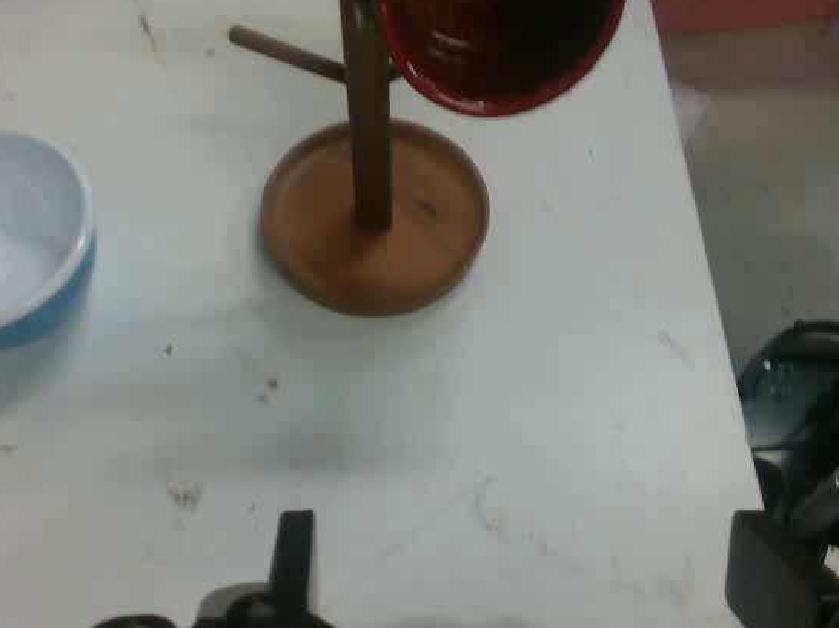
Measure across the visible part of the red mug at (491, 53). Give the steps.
Real size ~ 8.4 cm
Edge pixels: (391, 53), (603, 53)
Apparent size = 603 - 391 = 212 px
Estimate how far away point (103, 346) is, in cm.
59.0
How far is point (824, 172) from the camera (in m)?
1.28
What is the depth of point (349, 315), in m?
0.59
